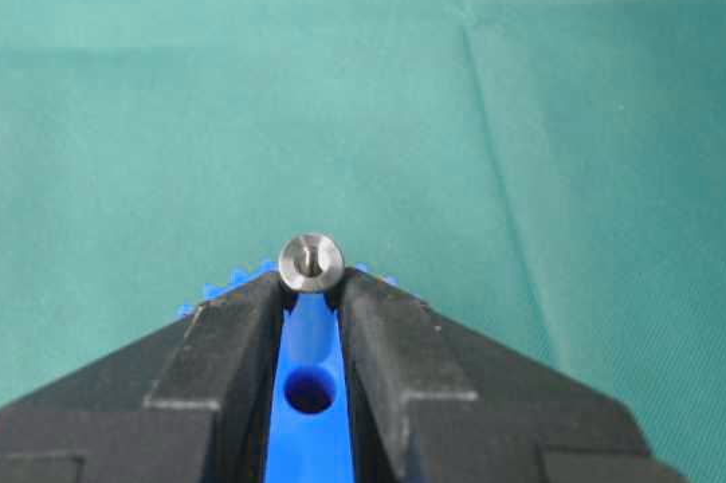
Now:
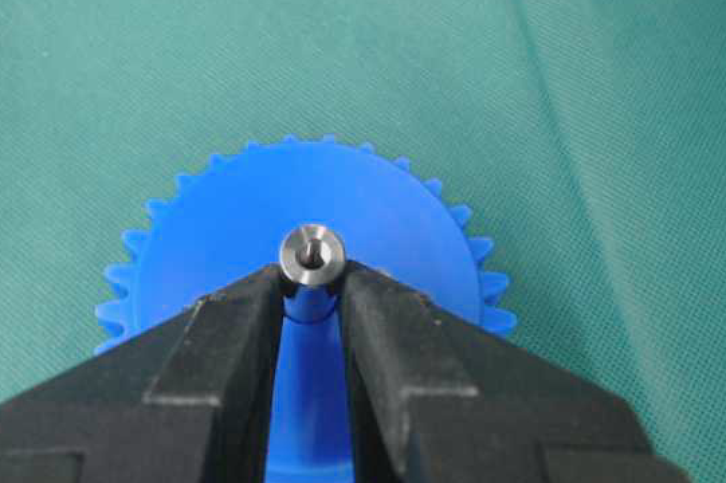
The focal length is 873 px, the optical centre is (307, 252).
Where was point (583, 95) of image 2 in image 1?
[543, 227]
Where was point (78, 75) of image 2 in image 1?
[121, 198]
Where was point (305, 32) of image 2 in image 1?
[312, 167]
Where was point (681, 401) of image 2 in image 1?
out of view
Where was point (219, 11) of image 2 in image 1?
[240, 146]
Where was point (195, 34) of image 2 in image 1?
[220, 165]
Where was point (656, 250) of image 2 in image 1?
[602, 361]
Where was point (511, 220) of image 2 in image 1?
[481, 332]
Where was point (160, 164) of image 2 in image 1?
[187, 275]
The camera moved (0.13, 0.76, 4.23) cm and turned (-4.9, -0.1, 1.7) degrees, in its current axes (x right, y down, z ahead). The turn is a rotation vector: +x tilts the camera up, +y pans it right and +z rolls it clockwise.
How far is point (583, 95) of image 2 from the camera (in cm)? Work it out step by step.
In image 1: (543, 227)
Lens distortion: small
With the camera's turn undone = (543, 227) rotated by (4.9, 0.1, -1.7) degrees = (544, 145)
Shift in y = 145 - 95 = 50 px
Pixels from centre = 145 - 252 = -107 px
Depth = (focal length * move down - pixels from centre * move ahead) / shift = (873 * 0.76 - (-107) * 4.23) / 50 = (663.48 - (-452.61)) / 50 = 1116.09 / 50 = 22.3 cm
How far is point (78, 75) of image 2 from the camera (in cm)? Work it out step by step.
In image 1: (121, 198)
Lens distortion: small
With the camera's turn undone = (121, 198) rotated by (4.9, 0.1, -1.7) degrees = (118, 128)
Shift in y = 128 - 75 = 53 px
Pixels from centre = 128 - 252 = -124 px
Depth = (focal length * move down - pixels from centre * move ahead) / shift = (873 * 0.76 - (-124) * 4.23) / 53 = (663.48 - (-524.52)) / 53 = 1188 / 53 = 22.4 cm
